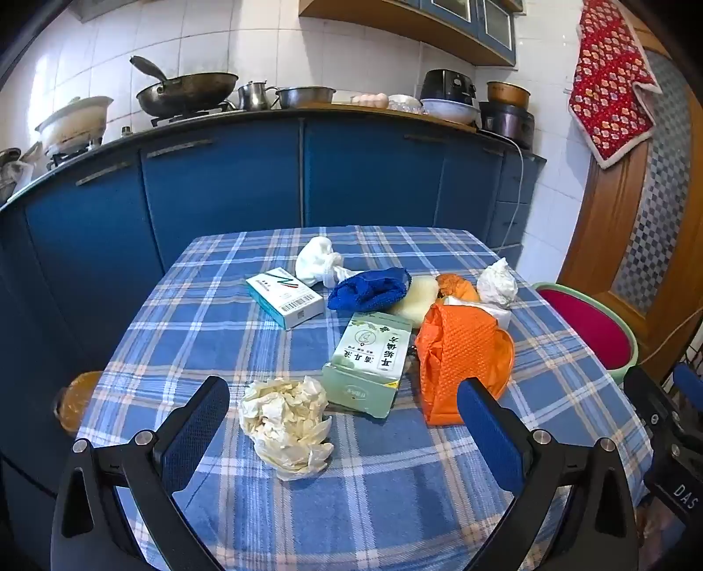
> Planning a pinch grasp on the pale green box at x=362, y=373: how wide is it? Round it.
0.06 metres
